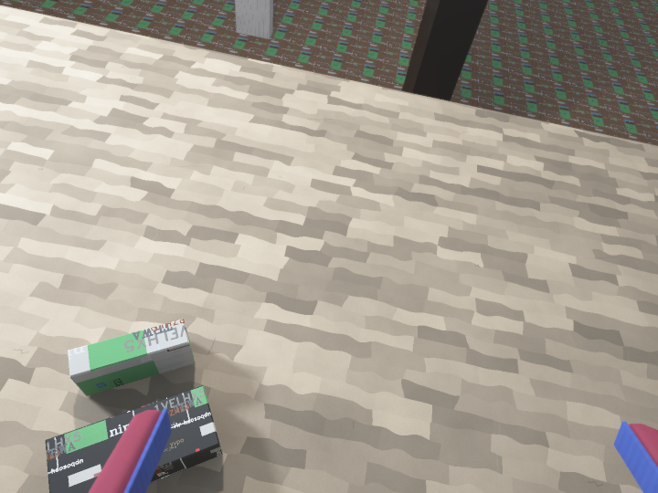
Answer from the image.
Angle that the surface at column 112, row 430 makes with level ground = 0 deg
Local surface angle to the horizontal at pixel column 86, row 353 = 0 deg
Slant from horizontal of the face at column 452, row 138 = 0 deg
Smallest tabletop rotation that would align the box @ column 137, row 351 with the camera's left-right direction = 22 deg
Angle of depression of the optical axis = 53 deg
